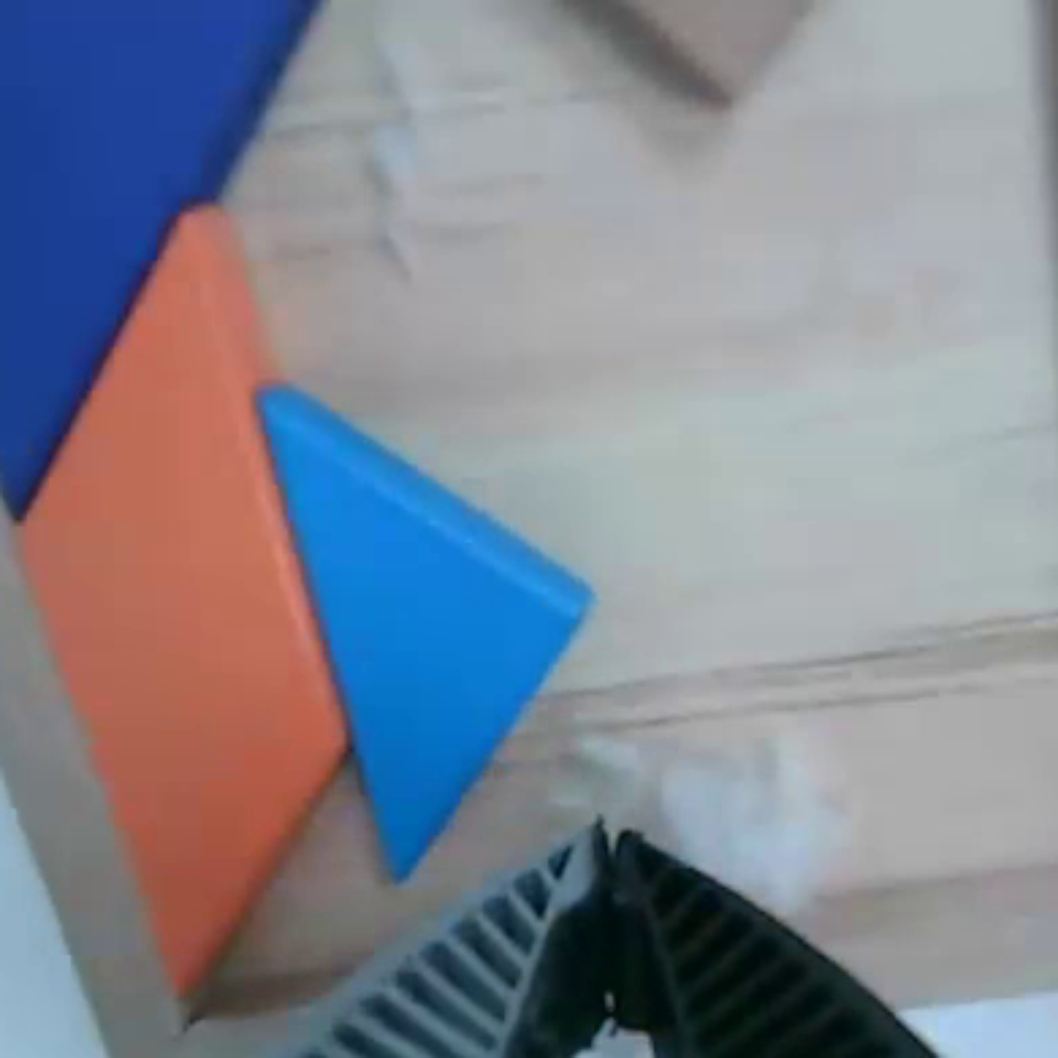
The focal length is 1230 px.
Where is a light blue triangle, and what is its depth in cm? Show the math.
Pixel: (421, 611)
Edge pixels: (324, 637), (565, 571)
Apparent size = √((565 − 324)² + (637 − 571)²) = 250 px
Real size ≈ 2.2 cm
Depth = focal length × real size / apparent size = 1230 × 2.2 / 250 = 10.8 cm
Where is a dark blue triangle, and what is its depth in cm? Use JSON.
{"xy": [69, 164], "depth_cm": 9.9}
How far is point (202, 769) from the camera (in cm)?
11.6
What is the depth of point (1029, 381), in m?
0.11
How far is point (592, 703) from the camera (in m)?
0.12
